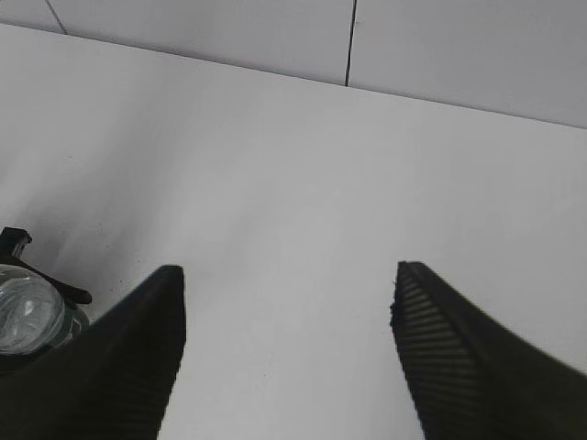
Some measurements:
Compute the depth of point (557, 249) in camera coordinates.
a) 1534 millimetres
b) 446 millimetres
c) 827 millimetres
b) 446 millimetres
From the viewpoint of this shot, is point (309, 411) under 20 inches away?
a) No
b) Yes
b) Yes
